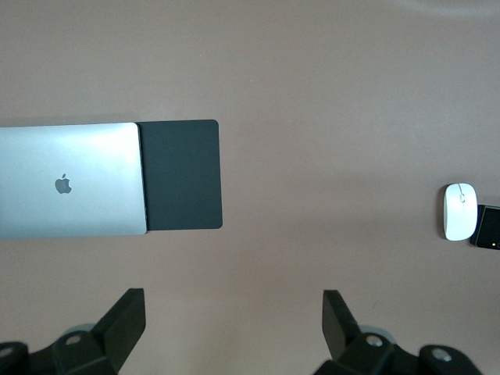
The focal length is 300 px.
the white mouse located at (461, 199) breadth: 6.0 centimeters
